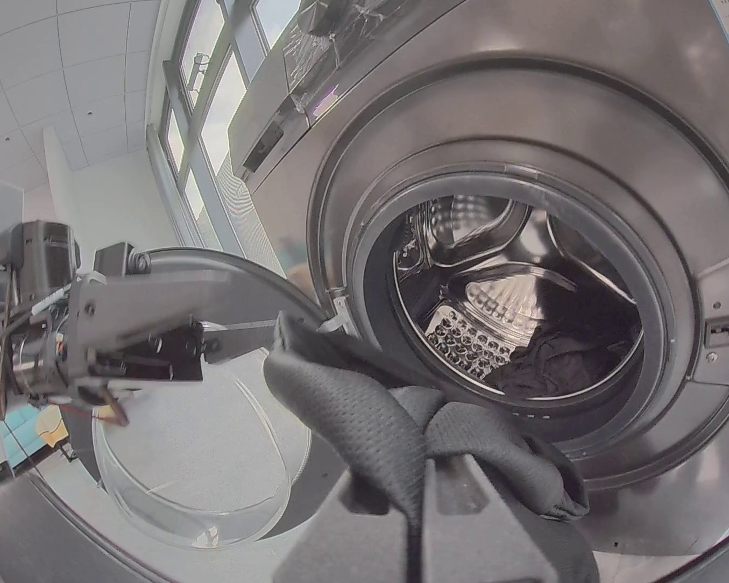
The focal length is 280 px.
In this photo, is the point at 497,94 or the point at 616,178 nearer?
the point at 616,178

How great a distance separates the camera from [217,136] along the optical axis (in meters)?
1.91

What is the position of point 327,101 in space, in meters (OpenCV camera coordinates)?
(-0.038, -0.168, 0.218)

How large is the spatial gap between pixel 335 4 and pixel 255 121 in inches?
7.46

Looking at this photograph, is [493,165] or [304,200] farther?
[304,200]

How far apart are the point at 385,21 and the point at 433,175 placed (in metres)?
0.12

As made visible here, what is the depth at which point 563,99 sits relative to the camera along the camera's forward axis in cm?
10.9

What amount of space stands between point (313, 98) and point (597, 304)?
20.43 inches

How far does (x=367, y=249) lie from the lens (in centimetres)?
28.4

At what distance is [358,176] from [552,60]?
0.19 meters

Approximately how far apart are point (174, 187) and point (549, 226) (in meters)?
3.80

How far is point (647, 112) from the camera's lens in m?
0.08

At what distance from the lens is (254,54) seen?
1.11 m

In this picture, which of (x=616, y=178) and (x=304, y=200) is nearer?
(x=616, y=178)

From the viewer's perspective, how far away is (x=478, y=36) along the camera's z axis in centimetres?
11.5

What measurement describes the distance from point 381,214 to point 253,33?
1673 mm

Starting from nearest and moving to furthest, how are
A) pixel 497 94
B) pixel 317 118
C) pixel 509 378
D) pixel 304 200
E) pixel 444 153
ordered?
pixel 497 94, pixel 444 153, pixel 317 118, pixel 304 200, pixel 509 378

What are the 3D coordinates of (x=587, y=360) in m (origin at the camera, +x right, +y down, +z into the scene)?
(0.289, 0.100, 0.297)

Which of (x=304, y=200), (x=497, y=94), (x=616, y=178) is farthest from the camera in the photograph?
(x=304, y=200)

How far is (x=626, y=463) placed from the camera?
0.599 feet

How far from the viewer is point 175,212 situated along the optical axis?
9.621 ft

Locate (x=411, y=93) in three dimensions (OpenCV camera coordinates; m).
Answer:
(0.030, -0.144, 0.171)

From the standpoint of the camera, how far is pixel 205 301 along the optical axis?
320 mm
